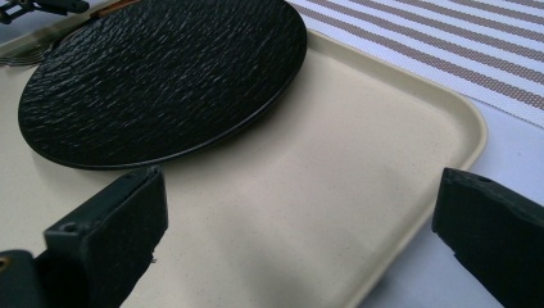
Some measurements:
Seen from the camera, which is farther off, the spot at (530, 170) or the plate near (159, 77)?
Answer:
the plate near (159, 77)
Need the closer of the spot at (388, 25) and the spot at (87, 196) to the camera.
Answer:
the spot at (87, 196)
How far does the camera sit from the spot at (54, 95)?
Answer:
20.1cm
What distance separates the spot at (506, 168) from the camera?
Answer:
14.5cm
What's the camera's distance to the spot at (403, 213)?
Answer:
13.5cm
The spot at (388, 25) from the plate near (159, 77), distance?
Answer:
19.0cm
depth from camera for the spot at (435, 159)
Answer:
14.9cm
